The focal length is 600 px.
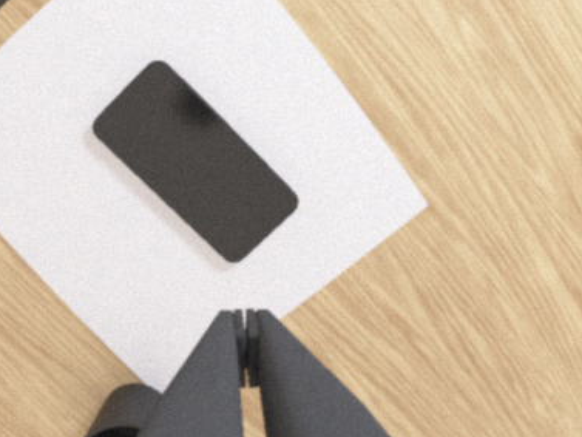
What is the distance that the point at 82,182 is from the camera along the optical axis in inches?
17.28

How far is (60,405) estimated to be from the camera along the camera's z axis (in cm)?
48.9

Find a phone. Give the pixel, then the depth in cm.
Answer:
[195,161], 44.0 cm

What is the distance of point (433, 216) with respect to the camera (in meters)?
0.493

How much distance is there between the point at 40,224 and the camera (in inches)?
17.41

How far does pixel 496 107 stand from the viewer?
476mm

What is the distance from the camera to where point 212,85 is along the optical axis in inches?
17.13

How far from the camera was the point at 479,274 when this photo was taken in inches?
20.28

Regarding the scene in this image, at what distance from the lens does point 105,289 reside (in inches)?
18.30
